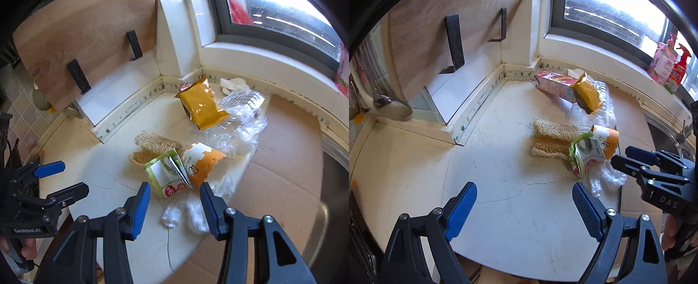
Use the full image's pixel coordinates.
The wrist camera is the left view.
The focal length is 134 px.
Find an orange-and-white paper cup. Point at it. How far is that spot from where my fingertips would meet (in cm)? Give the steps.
Where the fingertips would meet: at (175, 187), depth ~ 12.9 cm
Orange-and-white paper cup: at (201, 161), depth ~ 16.4 cm
Forward = object depth - fingertip depth = 16.4 - 12.9 = 3.5 cm
Right of the fingertips ~ 3.1 cm
Down from the fingertips ~ -2.2 cm
Distance = sqrt(forward**2 + right**2 + down**2) = sqrt(3.5**2 + 3.1**2 + (-2.2)**2) = 5.2 cm
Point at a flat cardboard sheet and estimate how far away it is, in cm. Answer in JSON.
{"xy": [283, 163], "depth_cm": 17.1}
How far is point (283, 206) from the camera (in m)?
0.136
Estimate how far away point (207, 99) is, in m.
0.189
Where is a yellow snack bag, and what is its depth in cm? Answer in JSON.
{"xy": [203, 107], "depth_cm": 18.9}
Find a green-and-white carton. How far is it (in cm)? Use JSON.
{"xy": [168, 174], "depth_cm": 19.6}
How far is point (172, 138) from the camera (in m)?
0.272
